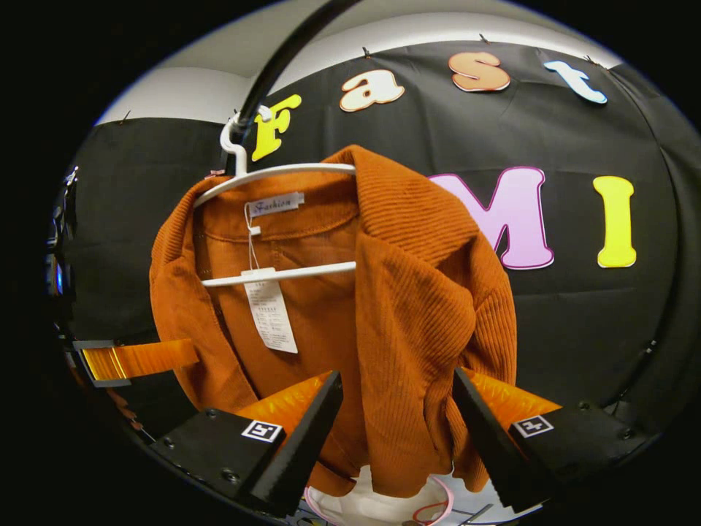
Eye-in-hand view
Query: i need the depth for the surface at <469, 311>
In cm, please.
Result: The surface at <469, 311> sits about 13.5 cm away.
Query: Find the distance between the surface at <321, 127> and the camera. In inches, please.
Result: Depth: 27.0 in.
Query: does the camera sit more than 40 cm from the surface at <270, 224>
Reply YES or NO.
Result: NO
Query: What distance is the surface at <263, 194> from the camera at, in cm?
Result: Maybe 18.7 cm.
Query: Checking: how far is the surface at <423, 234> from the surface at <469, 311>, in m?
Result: Approximately 0.066 m.
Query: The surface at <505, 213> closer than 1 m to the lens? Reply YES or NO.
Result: YES
